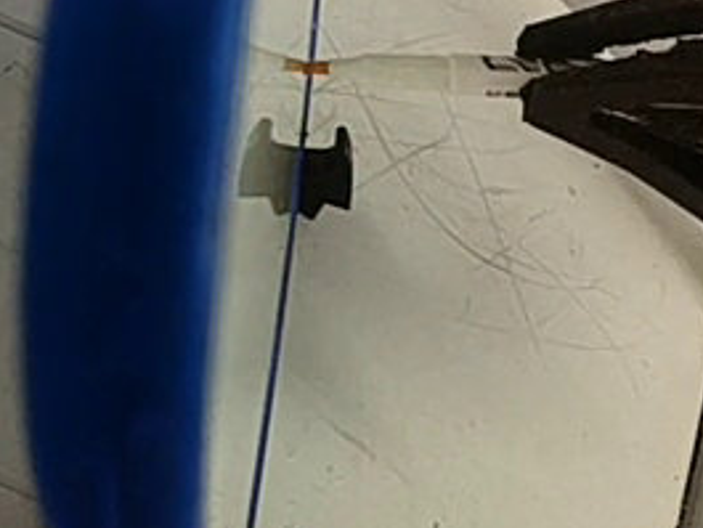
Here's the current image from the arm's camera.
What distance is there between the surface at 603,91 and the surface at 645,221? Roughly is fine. ~359 millimeters
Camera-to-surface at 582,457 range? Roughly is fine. 374 millimeters from the camera.
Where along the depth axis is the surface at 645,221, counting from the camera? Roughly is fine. Somewhere near 537 millimeters.
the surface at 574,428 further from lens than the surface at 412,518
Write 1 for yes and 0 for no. 1
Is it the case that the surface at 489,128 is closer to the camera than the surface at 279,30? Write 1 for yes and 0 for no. 0
